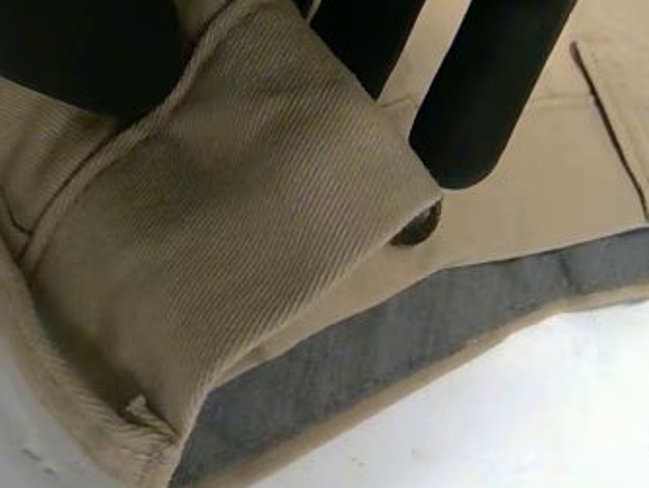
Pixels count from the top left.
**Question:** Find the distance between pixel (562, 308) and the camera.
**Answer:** ~8.5 in.

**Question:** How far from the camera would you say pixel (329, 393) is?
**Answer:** ~6.8 in.

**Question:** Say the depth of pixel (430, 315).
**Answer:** ~7.6 in.

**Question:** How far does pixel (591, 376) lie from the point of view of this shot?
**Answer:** ~8.5 in.

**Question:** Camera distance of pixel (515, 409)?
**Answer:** ~7.8 in.

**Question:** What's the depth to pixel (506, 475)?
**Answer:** ~7.5 in.

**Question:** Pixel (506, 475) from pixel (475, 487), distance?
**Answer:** ~0.4 in.

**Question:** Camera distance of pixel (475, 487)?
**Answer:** ~7.3 in.

